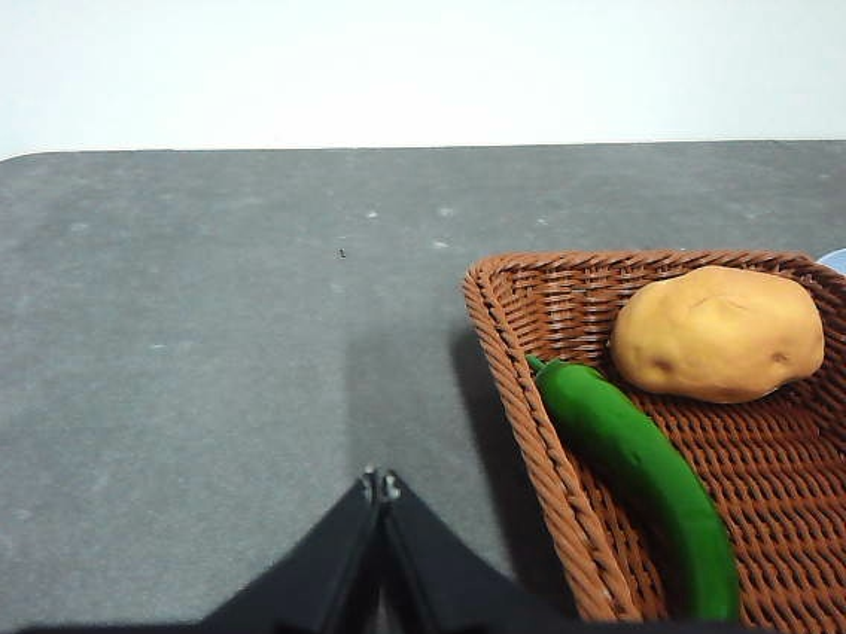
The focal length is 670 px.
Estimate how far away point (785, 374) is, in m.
0.31
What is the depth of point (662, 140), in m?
0.78
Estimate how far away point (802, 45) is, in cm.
73.8
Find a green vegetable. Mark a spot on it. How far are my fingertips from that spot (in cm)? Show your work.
Where the fingertips would meet: pixel (380, 493), depth ~ 13.3 cm
Green vegetable: pixel (645, 475), depth ~ 25.4 cm
Ahead = object depth - fingertip depth = 25.4 - 13.3 = 12.1 cm
Right of the fingertips ~ 9.9 cm
Down from the fingertips ~ 1.8 cm
Straight-line distance = sqrt(ahead**2 + right**2 + down**2) = sqrt(12.1**2 + 9.9**2 + 1.8**2) = 15.7 cm
